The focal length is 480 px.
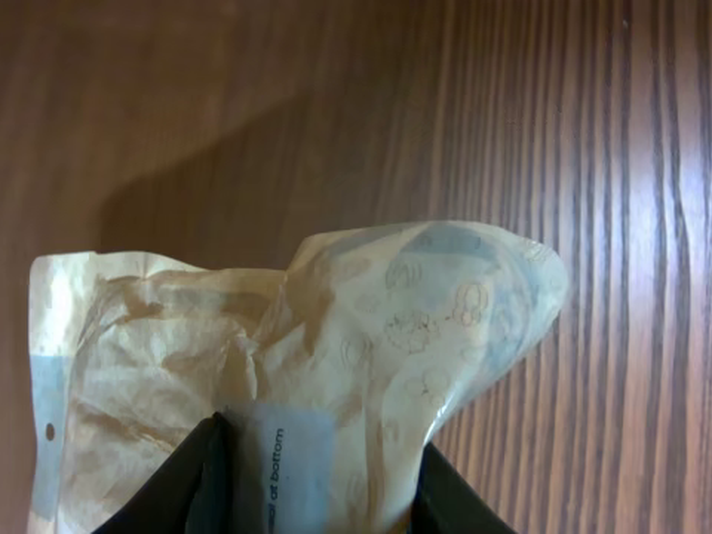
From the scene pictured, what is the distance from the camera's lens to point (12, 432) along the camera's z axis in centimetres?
23.6

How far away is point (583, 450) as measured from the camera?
9.81 inches

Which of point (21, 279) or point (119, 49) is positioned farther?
point (119, 49)

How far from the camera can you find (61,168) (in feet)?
0.84

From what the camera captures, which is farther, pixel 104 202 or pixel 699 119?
pixel 699 119

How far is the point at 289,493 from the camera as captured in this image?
74 mm

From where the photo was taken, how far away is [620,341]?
0.848 feet

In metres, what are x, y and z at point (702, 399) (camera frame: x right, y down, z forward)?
(0.173, 0.067, 0.258)

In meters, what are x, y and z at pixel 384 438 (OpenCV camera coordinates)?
(0.004, 0.026, 0.074)

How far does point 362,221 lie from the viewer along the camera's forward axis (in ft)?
0.85

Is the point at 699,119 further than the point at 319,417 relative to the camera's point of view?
Yes

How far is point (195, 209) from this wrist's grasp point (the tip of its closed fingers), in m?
0.19

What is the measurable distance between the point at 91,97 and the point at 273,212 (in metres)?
0.13

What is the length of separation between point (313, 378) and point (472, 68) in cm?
24.7

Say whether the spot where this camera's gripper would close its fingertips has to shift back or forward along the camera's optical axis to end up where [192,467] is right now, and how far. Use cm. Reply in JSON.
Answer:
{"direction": "back", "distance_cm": 2.5}

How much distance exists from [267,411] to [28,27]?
0.31 m

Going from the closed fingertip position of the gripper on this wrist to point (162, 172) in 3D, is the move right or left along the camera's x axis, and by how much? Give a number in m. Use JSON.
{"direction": "left", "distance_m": 0.099}

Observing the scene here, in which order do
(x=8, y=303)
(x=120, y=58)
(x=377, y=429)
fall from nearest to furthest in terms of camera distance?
(x=377, y=429) → (x=8, y=303) → (x=120, y=58)

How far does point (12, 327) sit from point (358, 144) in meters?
0.21

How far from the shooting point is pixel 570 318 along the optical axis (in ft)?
0.85

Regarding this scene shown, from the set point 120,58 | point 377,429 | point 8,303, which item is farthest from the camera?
point 120,58

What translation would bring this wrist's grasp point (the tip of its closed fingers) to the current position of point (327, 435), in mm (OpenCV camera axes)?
(5, -8, -19)

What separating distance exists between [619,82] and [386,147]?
0.14 meters

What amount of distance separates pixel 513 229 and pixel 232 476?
0.705 ft

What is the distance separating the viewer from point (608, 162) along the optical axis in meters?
0.27

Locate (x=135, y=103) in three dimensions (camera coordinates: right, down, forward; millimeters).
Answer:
(-127, -94, 264)

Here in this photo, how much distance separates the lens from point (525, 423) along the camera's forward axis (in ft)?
0.82
